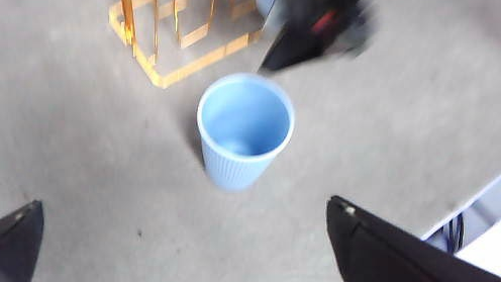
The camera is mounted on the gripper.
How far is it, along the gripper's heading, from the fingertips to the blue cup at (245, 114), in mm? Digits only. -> 318
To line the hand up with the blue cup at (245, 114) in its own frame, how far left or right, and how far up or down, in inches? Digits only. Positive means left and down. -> (-2.4, 3.3)
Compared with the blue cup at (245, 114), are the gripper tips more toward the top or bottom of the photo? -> bottom
